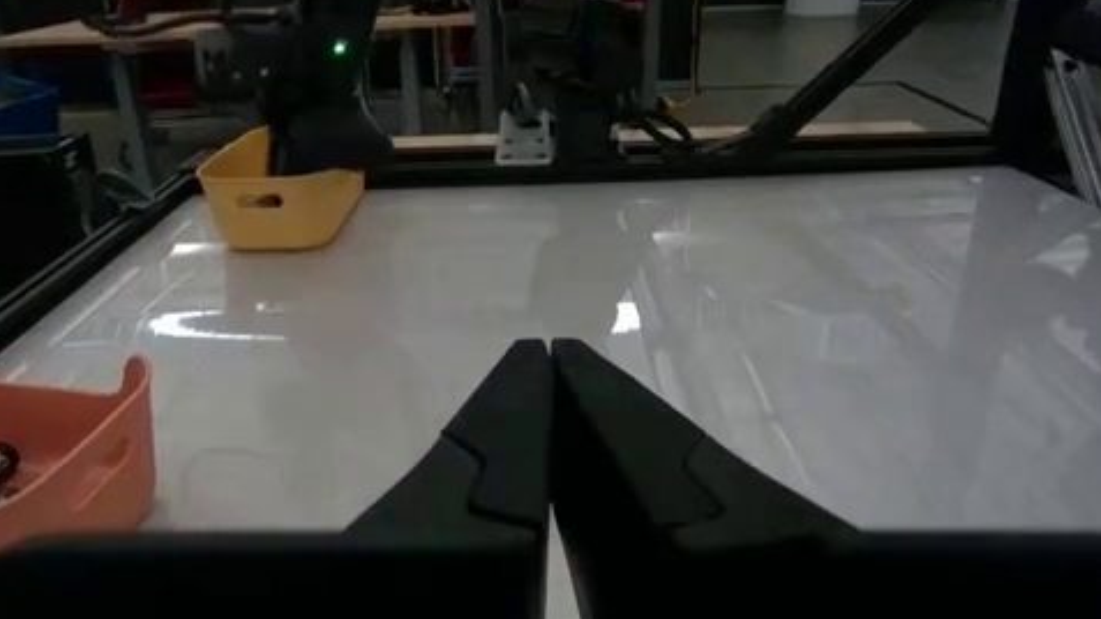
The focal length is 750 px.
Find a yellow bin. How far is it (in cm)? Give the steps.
Pixel: (275, 213)
Endpoints: (202, 166), (340, 230)
Apparent size = √((340 - 202)² + (230 - 166)²) = 152 px
Real size ≈ 11.6 cm
Distance from the camera = focal length · real size / apparent size = 750 · 11.6 / 152 = 57.2 cm
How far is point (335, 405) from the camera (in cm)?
37.0
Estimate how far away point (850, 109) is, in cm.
358.2
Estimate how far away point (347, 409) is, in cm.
36.6
